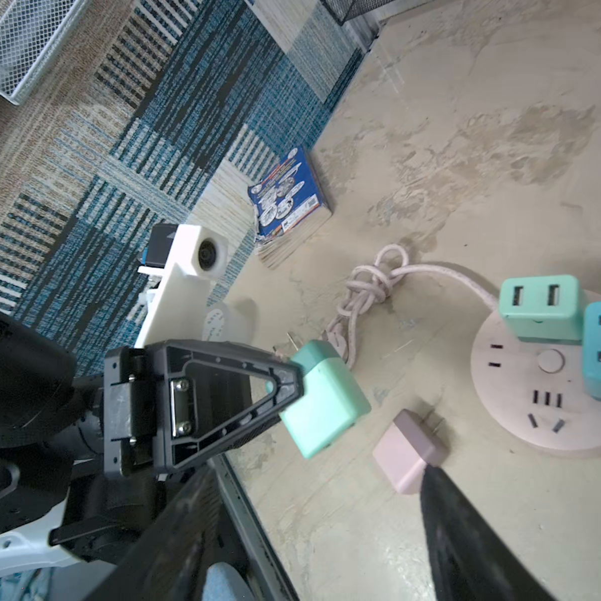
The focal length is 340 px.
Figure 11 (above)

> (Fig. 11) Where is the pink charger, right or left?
right
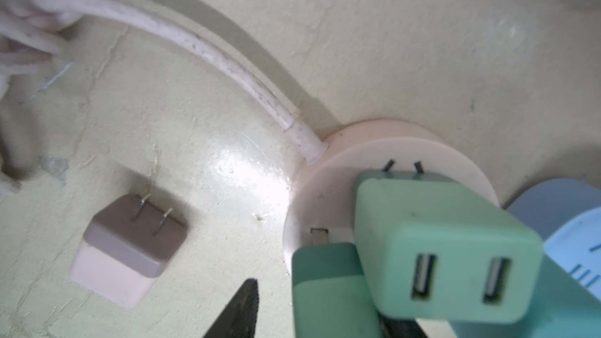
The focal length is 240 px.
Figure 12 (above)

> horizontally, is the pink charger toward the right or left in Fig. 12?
left
